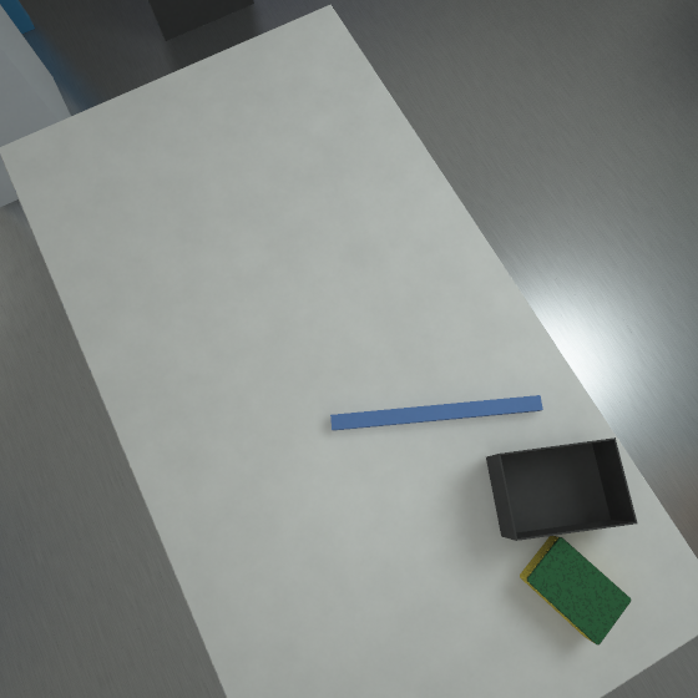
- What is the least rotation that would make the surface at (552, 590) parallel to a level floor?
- ~0°.
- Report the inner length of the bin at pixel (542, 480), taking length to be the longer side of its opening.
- ~14cm.
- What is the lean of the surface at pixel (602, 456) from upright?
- ~0°.
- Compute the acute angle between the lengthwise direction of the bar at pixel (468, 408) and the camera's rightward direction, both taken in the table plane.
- ~5°.
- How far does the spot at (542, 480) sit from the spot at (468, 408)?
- ~14cm.
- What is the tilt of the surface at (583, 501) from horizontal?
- ~0°.
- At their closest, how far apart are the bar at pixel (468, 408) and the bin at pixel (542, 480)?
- ~5cm.
